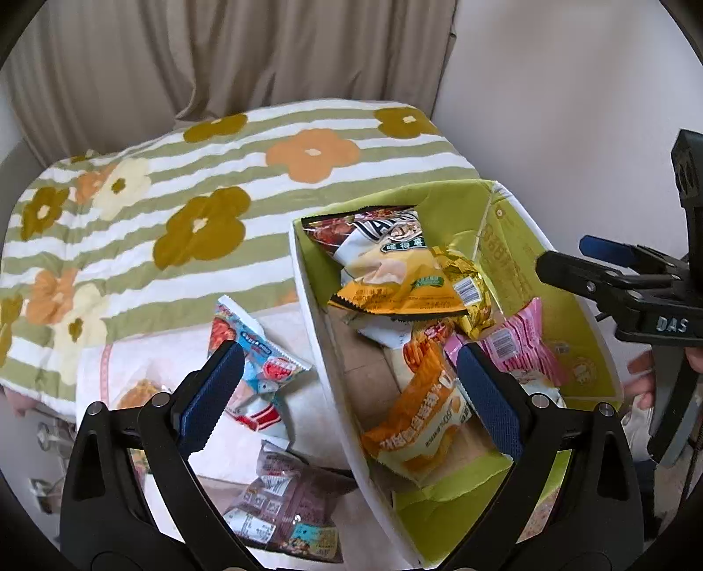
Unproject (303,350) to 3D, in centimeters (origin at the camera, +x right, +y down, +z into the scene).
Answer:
(-5.3, 9.0, 29.1)

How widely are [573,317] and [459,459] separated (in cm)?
19.2

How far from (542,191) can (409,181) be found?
45.0 cm

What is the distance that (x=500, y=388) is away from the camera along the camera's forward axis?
73 mm

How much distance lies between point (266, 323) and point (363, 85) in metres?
1.235

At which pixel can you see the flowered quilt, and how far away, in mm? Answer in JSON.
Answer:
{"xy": [175, 185], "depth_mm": 694}

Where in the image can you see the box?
(327, 347)

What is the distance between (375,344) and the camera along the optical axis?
0.958 feet

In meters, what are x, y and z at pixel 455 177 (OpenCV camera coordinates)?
(0.316, -0.278, 0.735)

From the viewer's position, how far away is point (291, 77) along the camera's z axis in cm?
94.0

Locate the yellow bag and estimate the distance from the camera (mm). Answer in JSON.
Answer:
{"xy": [391, 272], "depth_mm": 190}

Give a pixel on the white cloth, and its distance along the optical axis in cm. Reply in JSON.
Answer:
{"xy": [132, 365], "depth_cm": 25.4}

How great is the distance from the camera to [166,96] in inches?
31.60

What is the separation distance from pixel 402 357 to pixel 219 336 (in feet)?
0.559

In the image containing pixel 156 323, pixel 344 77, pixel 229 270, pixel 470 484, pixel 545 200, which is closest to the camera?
pixel 470 484

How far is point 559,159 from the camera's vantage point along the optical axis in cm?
57.3

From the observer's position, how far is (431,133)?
0.867m

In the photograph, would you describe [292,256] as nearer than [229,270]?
Yes

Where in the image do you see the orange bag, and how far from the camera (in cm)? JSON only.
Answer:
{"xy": [418, 413], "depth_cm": 19.0}

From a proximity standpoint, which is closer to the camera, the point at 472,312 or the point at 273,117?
the point at 472,312

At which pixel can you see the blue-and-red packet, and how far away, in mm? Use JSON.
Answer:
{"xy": [259, 374], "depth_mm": 204}

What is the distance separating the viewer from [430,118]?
1.176 meters

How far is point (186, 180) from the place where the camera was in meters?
0.705
